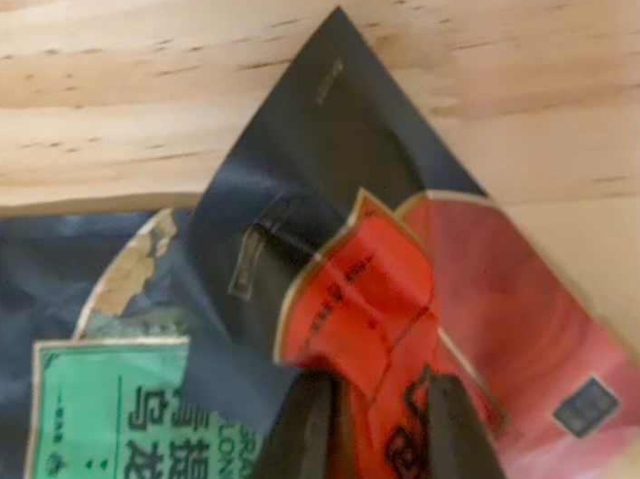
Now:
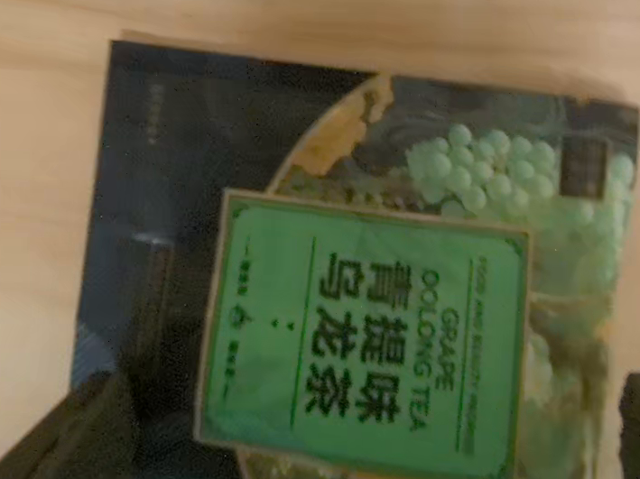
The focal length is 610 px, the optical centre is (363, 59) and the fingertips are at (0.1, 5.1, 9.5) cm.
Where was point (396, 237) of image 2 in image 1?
[193, 361]
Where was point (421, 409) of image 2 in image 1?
out of view
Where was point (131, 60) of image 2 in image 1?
out of view
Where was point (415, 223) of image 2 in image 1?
[209, 344]
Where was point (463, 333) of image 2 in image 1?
[260, 443]
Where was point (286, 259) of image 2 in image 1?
[96, 400]
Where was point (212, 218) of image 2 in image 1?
[26, 372]
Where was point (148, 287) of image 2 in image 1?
out of view
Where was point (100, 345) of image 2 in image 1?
out of view
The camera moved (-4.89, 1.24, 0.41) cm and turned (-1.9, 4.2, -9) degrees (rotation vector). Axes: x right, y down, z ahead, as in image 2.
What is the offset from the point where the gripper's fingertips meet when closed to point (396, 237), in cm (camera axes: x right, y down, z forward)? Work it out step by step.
Same point in image 1: (193, 361)
Lens distortion: small
Corrected for the turn = (193, 361) rotated by (1.9, -4.2, 9) degrees = (102, 310)
Parallax in x = 102 - 396 = -294 px
Pixels from centre = 102 - 363 = -261 px
Depth = (focal length × move right - pixels from centre × move ahead) / parallax = (610 × (-4.89) - (-261) × 0.41) / (-294) = (-2982.9 - (-107.01)) / (-294) = -2875.89 / (-294) = 9.8 cm
Right of the camera ≈ 0.5 cm
Down from the camera ≈ 2.7 cm
From the fingertips = (right, down, depth) - fingertips = (0.5, 2.7, 9.8) - (0.1, 5.1, 9.5) = (0.4, -2.4, 0.3) cm
Between the fingers? no
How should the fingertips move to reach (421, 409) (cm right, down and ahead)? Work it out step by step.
Same point in image 1: out of view, so can't triangulate
Estimated depth ≈ 8.7 cm
Right of the camera ≈ 0.8 cm
Down from the camera ≈ 4.7 cm
From the fingertips = (right, down, depth) - fingertips = (0.8, 4.7, 8.7) - (0.1, 5.1, 9.5) = (0.7, -0.4, -0.8) cm
Between the fingers? yes
